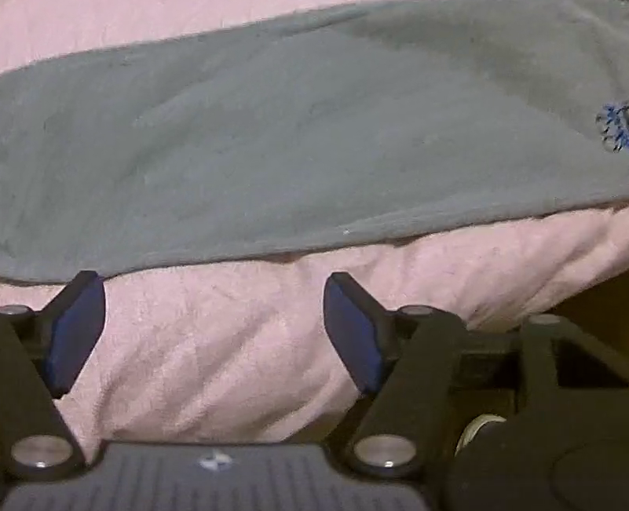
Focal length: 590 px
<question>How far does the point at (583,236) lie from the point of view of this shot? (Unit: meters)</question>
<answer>About 0.492 meters</answer>
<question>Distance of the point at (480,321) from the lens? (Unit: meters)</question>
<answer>About 0.471 meters</answer>
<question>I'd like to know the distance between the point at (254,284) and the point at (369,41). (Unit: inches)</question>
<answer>About 9.9 inches</answer>
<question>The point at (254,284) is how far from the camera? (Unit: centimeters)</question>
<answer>About 41.3 centimeters</answer>
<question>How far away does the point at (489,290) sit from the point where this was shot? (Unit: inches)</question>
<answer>About 18.2 inches</answer>
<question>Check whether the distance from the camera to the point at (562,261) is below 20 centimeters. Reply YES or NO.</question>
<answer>NO</answer>
